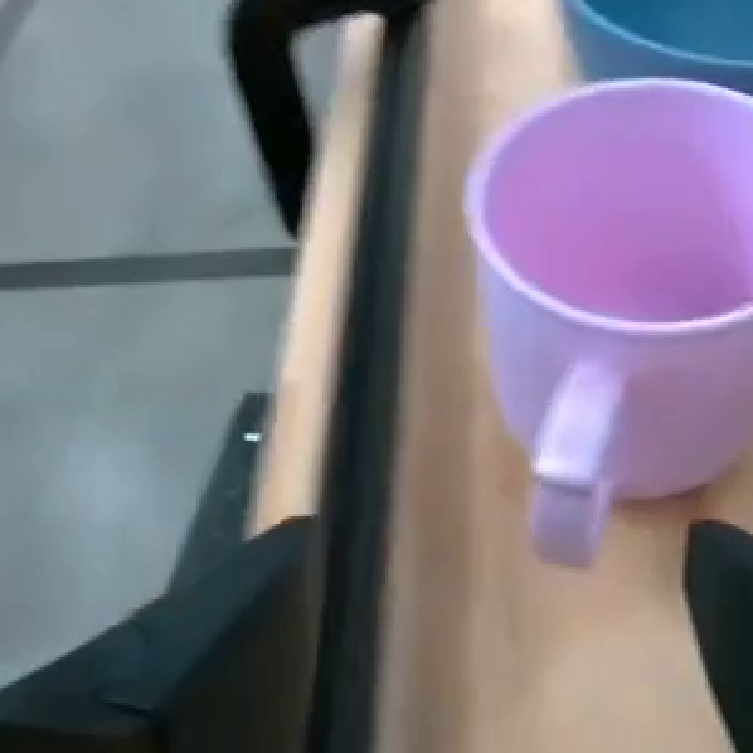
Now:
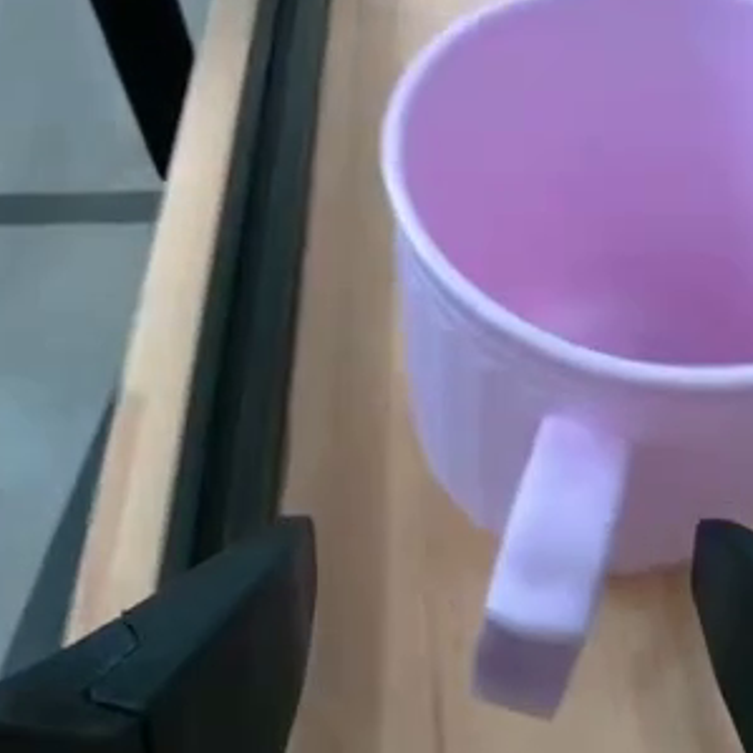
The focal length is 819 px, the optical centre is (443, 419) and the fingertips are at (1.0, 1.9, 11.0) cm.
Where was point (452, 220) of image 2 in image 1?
[522, 243]
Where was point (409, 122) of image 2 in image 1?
[488, 184]
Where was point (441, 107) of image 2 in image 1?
[511, 174]
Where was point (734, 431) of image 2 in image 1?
[695, 365]
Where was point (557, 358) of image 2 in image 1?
[580, 324]
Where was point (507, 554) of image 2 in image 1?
[548, 438]
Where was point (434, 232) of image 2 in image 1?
[506, 252]
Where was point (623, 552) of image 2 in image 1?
[638, 477]
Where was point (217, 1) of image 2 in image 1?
[340, 97]
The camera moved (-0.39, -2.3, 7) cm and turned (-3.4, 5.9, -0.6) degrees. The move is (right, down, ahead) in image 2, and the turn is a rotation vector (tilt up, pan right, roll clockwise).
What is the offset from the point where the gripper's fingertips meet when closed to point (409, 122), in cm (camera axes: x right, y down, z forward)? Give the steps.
Match in image 1: (488, 184)
Lens distortion: small, but the point shifts too little to triangulate reliably
Depth by eye ≈ 12.5 cm
Right of the camera = (x - centre x) * depth / focal length = (409 - 443) * 12.5 / 819 = -0.5 cm
Down from the camera = (y - centre y) * depth / focal length = (122 - 419) * 12.5 / 819 = -4.5 cm
From the fingertips = (right, down, depth) - fingertips = (-0.5, -4.5, 12.5) - (1.0, 1.9, 11.0) = (-1.5, -6.4, 1.5) cm
Is that point where the fingertips would close? no
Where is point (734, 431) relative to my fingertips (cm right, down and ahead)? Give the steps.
Match in image 1: (695, 365)
Lens distortion: small
With the camera's turn undone = (695, 365) rotated by (3.4, -5.9, 0.6) degrees = (607, 320)
Parallax in x = 607 - 734 = -127 px
Pixels from centre = 607 - 443 = 164 px
Depth = (focal length * move right - pixels from centre * move ahead) / parallax = (819 * (-0.39) - 164 * 7) / (-127) = (-319.41 - 1148) / (-127) = -1467.41 / (-127) = 11.6 cm
Right of the camera = (x - centre x) * depth / focal length = (734 - 443) * 11.6 / 819 = 4.1 cm
Down from the camera = (y - centre y) * depth / focal length = (431 - 419) * 11.6 / 819 = 0.2 cm
From the fingertips = (right, down, depth) - fingertips = (4.1, 0.2, 11.6) - (1.0, 1.9, 11.0) = (3.1, -1.7, 0.6) cm
Is that point where the fingertips would close? maybe
